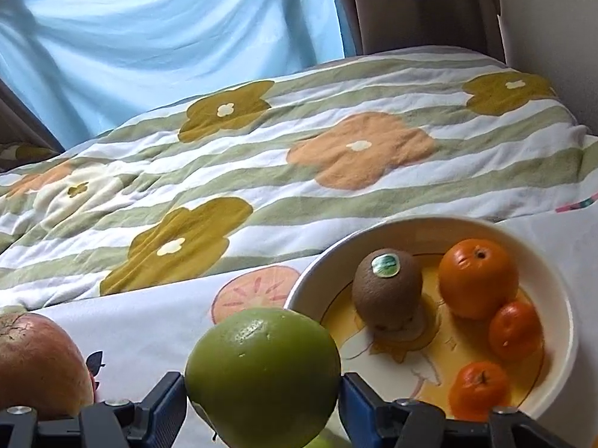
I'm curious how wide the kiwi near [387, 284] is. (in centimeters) 4.8 cm
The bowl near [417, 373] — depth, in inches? 10.7 in
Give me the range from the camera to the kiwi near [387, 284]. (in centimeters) 28.7 cm
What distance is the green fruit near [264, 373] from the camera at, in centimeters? 12.8 cm
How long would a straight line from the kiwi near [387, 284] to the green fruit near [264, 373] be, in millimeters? 182 mm
